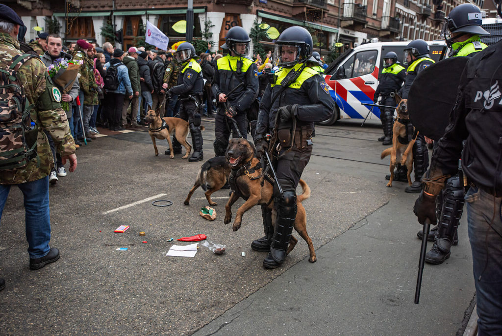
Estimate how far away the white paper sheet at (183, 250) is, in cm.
392.0
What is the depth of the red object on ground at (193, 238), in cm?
421.9
